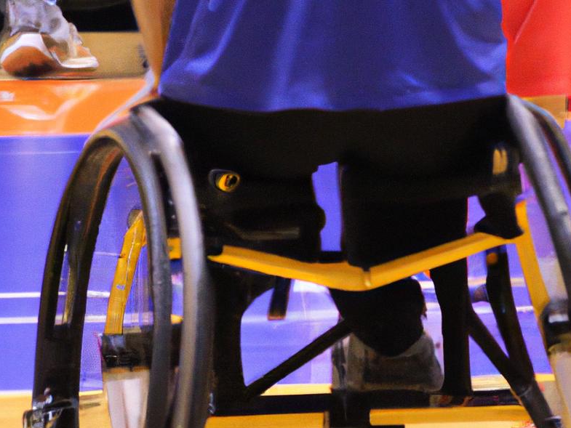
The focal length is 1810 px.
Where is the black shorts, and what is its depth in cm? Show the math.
Location: (357, 166)
Edge pixels: (158, 100), (461, 235)
Apparent span = sqrt((461 - 158)^2 + (235 - 100)^2) = 332 px
Physical span ≈ 35.5 cm
Depth = focal length * physical span / apparent span = 1810 * 35.5 / 332 = 193.5 cm
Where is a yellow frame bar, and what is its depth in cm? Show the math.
Location: (374, 273)
Edge pixels: (209, 259), (533, 246)
Apparent span = sqrt((533 - 209)^2 + (259 - 246)^2) = 324 px
Physical span ≈ 34.8 cm
Depth = focal length * physical span / apparent span = 1810 * 34.8 / 324 = 194.4 cm
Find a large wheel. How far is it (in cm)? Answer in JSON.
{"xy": [121, 383], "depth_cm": 199.6}
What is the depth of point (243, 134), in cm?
190.5
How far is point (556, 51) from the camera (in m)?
2.55
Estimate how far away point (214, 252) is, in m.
1.90
